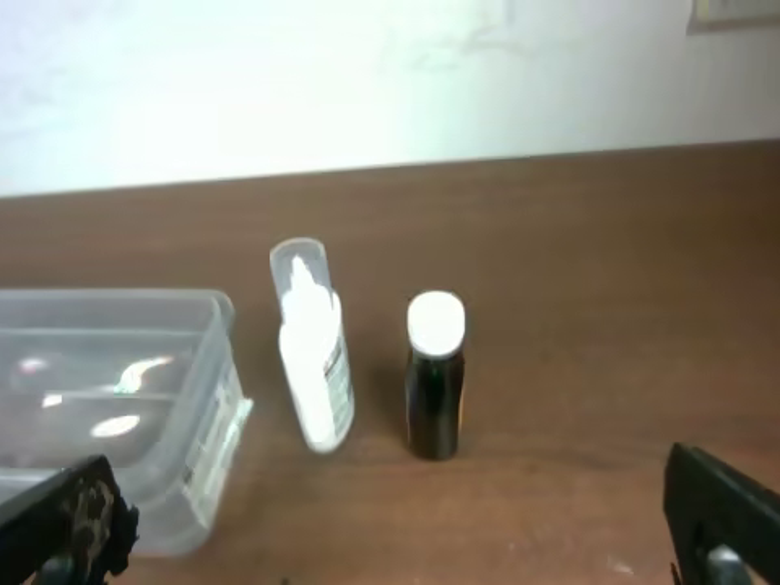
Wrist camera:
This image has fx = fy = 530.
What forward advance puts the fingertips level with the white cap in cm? roughly 17.2 cm
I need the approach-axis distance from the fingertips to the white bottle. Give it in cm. roughly 17.7 cm
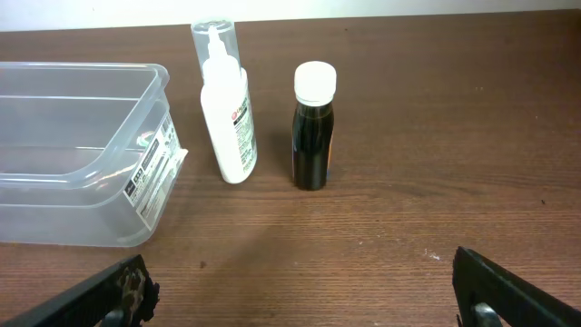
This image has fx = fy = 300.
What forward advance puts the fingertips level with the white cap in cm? roughly 14.2 cm
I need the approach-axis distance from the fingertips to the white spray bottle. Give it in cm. roughly 14.7 cm
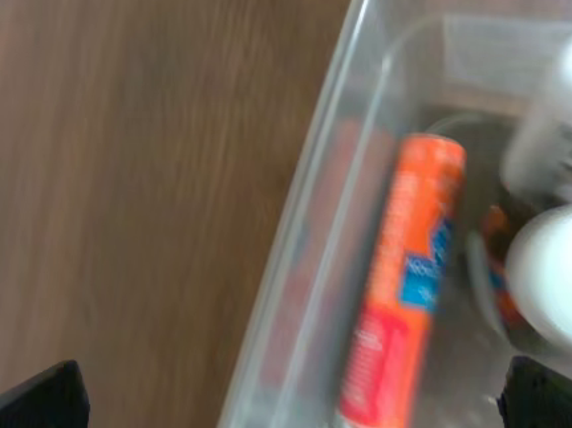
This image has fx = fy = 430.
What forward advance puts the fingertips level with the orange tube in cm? roughly 7.6 cm
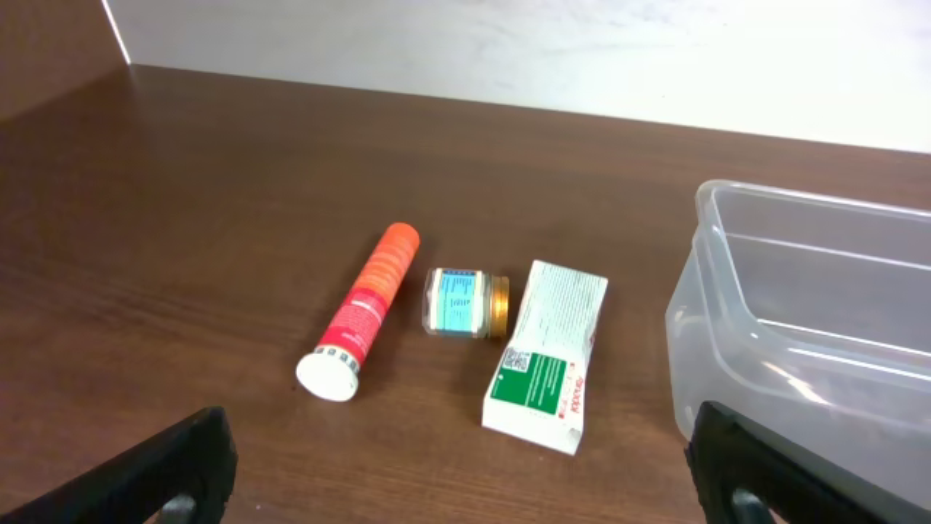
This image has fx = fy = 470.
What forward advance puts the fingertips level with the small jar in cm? roughly 17.3 cm
